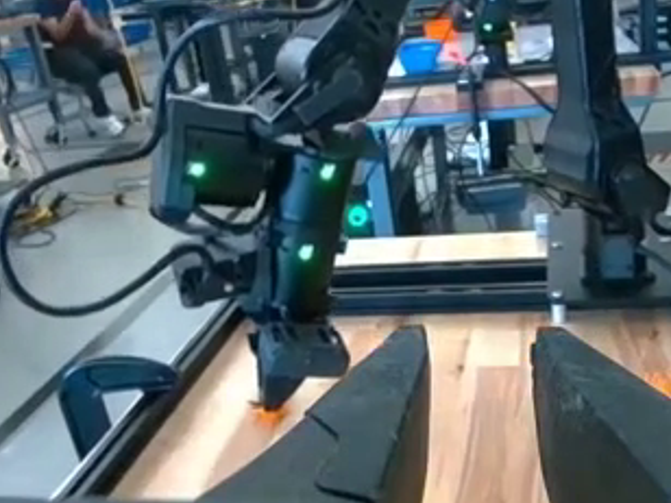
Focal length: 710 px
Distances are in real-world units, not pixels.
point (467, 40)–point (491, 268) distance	1.47 m.
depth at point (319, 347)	0.45 m.
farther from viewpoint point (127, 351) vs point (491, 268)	Point (127, 351).
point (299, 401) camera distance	0.58 m.
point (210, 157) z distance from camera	0.45 m.
